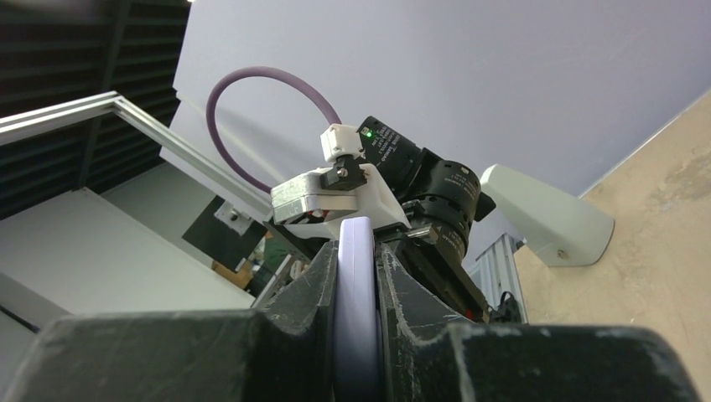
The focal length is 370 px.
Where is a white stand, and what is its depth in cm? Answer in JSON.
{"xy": [563, 226], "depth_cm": 53.9}
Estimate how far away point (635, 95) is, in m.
0.62
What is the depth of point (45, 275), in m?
2.64
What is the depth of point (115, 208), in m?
3.13
